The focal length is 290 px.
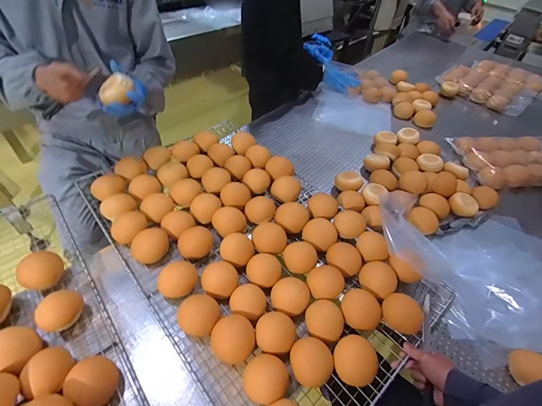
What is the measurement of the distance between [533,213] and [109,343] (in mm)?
1190

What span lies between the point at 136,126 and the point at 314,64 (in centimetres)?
76.9

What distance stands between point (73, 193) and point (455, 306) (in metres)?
1.013

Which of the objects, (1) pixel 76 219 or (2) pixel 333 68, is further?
(2) pixel 333 68

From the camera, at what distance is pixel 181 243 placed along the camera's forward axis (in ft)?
2.237

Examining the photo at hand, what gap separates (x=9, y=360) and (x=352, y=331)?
605 millimetres

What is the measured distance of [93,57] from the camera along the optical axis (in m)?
0.788

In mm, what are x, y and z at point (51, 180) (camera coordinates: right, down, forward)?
(-613, -63, 816)

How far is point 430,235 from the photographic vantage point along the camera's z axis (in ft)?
2.515

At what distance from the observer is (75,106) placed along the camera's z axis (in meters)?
0.821

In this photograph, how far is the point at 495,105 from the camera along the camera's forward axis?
127.5 centimetres

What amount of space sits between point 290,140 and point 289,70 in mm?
446

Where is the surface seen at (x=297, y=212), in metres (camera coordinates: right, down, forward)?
(0.068, 0.025, 0.742)

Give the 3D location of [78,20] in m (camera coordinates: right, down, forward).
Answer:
(-0.481, -0.457, 0.730)

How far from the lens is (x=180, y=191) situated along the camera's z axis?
0.777m

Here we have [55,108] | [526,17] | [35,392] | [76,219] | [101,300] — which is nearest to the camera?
[35,392]

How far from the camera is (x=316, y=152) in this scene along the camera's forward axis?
40.05 inches

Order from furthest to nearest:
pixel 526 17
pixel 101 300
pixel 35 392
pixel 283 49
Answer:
pixel 526 17 > pixel 283 49 > pixel 101 300 > pixel 35 392

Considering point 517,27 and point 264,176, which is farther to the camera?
point 517,27

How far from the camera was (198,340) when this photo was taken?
0.564 metres

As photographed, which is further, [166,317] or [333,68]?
[333,68]

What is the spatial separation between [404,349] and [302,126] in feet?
2.660

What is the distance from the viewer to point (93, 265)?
65.4 centimetres
